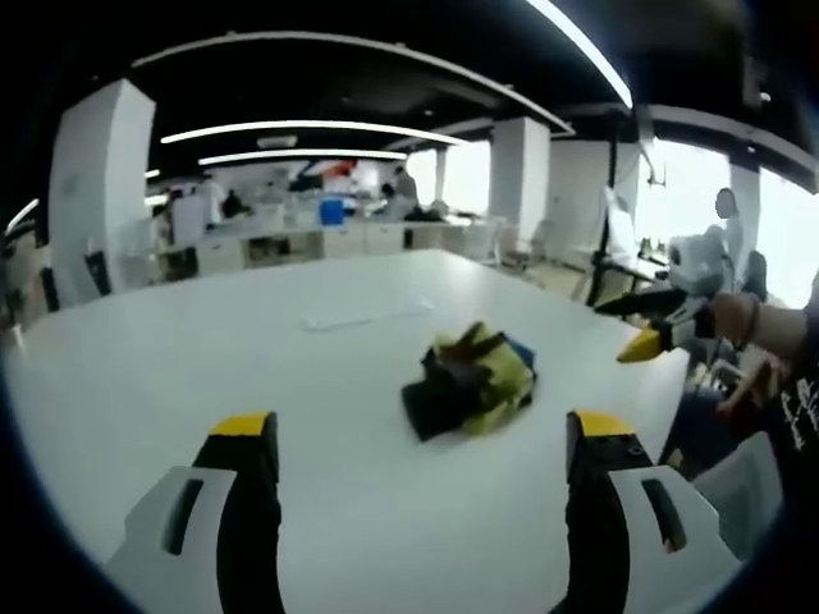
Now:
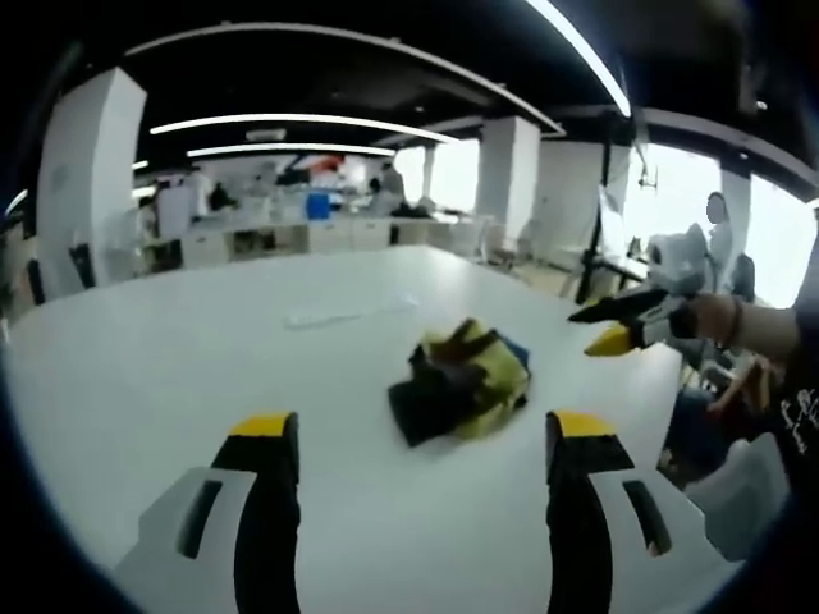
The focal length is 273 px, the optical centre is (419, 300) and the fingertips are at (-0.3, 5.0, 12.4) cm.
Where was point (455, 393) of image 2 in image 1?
[461, 391]
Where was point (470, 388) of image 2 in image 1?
[476, 386]
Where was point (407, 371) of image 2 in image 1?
[420, 372]
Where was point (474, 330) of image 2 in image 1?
[481, 333]
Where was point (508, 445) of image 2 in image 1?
[514, 442]
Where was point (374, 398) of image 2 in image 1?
[387, 398]
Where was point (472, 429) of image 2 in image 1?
[478, 425]
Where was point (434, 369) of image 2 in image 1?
[443, 369]
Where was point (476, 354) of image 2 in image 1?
[483, 356]
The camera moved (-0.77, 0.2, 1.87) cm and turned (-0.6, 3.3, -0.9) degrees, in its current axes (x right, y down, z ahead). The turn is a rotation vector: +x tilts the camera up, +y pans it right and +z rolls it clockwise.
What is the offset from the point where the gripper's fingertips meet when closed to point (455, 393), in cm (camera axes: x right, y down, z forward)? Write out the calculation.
Same point in image 1: (461, 391)
Lens distortion: too large to triangulate
Depth by eye ≈ 27.8 cm
Right of the camera ≈ 3.8 cm
Down from the camera ≈ 9.9 cm
Offset = (right, down, depth) - fingertips = (3.8, 9.9, 27.8) - (-0.3, 5.0, 12.4) = (4.1, 4.9, 15.4) cm
Would closing now pinch that exact spot? no
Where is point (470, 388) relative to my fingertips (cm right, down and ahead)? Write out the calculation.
Same point in image 1: (476, 386)
Lens distortion: too large to triangulate
Depth by eye ≈ 28.2 cm
Right of the camera ≈ 5.5 cm
Down from the camera ≈ 9.5 cm
Offset = (right, down, depth) - fingertips = (5.5, 9.5, 28.2) - (-0.3, 5.0, 12.4) = (5.8, 4.5, 15.8) cm
Would closing now pinch that exact spot? no
